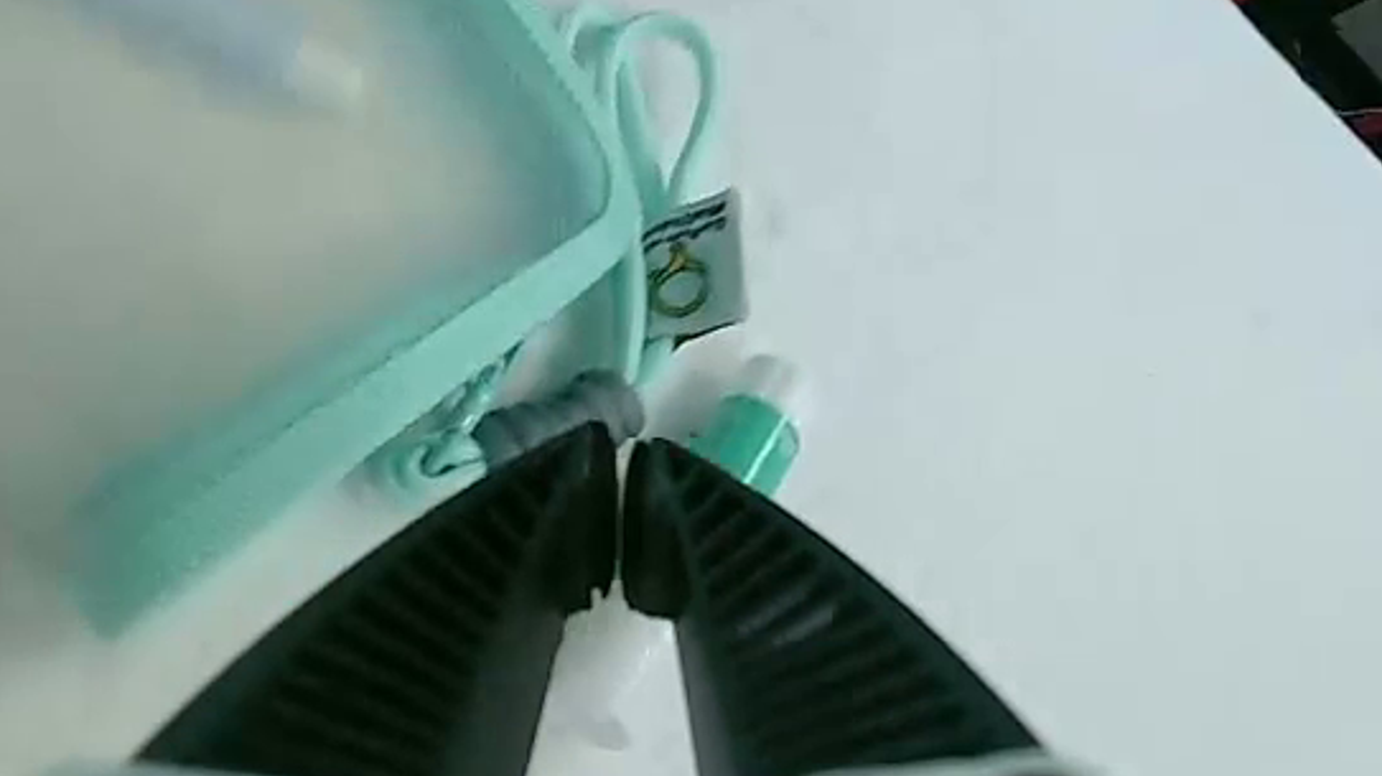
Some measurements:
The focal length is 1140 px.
1. Camera-to-small tag near [691, 250] range?
24.7cm
2. How wide is the small tag near [691, 250], so I know how far to open the claw?
2.0cm
